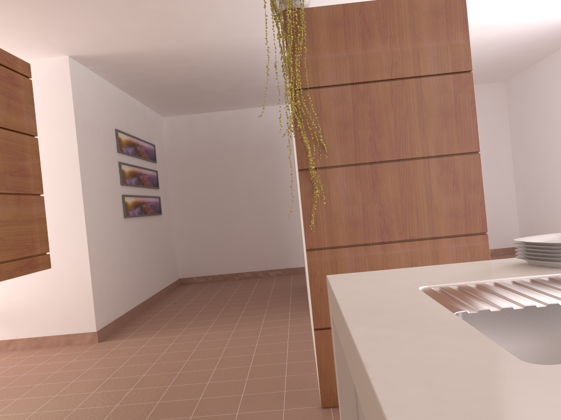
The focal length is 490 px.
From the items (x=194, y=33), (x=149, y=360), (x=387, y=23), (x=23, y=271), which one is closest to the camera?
(x=387, y=23)

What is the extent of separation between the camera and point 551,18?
444 cm

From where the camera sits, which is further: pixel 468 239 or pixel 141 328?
pixel 141 328

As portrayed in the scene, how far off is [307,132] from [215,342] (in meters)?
2.15

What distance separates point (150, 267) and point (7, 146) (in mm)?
3512

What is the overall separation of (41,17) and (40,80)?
0.94 metres

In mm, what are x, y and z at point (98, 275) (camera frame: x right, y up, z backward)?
(-1635, -588, -4362)

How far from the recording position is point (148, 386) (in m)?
2.99

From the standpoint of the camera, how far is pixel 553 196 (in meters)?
6.00

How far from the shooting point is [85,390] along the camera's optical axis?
3042 mm

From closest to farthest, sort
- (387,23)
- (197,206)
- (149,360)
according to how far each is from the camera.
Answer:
(387,23) → (149,360) → (197,206)

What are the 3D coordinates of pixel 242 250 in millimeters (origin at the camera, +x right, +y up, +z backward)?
(-554, -595, -7173)

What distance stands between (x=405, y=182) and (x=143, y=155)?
14.2ft

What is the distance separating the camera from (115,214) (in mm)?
4912

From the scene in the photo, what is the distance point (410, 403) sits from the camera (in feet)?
1.81

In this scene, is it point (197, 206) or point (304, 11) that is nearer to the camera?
point (304, 11)

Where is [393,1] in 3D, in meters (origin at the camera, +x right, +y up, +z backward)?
(0.55, 1.03, -2.39)

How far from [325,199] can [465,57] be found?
3.22 feet

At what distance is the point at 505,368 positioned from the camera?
0.63 metres

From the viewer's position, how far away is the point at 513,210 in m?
7.04

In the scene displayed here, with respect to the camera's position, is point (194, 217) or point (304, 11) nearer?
point (304, 11)

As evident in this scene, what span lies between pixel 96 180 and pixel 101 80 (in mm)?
1090

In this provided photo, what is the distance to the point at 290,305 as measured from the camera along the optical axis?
4.99m
